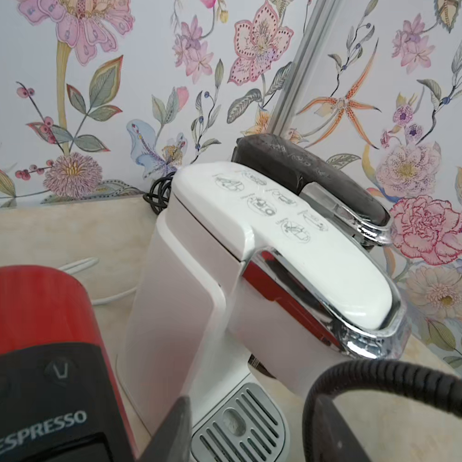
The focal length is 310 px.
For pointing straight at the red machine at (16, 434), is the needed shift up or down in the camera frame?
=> down
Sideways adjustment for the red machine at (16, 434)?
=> left by 0.081m
